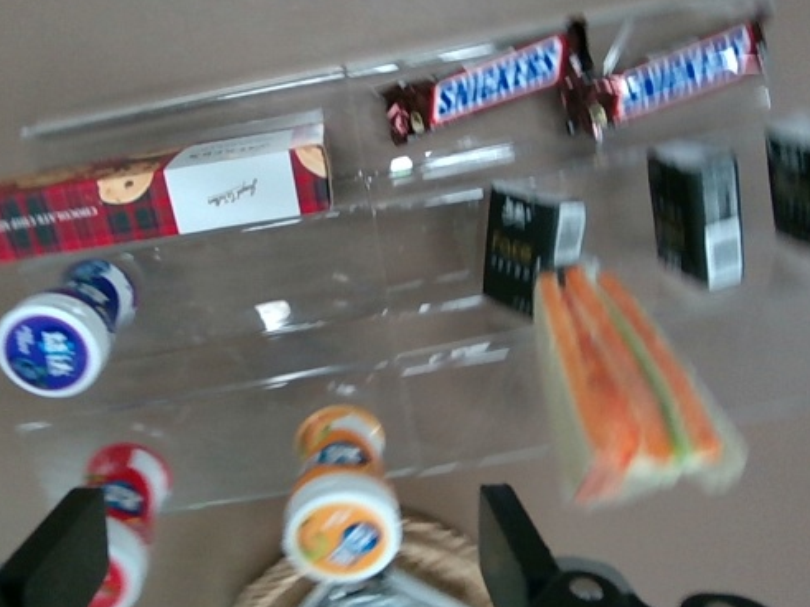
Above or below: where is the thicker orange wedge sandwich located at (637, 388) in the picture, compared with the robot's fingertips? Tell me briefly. In the picture, the thicker orange wedge sandwich located at (637, 388) is above the robot's fingertips.
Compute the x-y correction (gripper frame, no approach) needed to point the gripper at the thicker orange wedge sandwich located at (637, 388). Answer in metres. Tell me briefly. It's 0.159 metres to the right and 0.025 metres down.
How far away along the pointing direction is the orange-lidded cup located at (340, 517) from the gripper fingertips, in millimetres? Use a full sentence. The approach depth from the fingertips to the orange-lidded cup located at (340, 517) is about 124 millimetres.
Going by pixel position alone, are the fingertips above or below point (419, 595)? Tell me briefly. In the photo, the fingertips are above point (419, 595).
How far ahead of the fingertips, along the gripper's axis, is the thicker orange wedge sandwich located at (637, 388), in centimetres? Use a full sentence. The forward offset of the thicker orange wedge sandwich located at (637, 388) from the gripper's fingertips along the approach axis is 16.2 centimetres.
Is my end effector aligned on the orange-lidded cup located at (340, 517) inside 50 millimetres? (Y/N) N
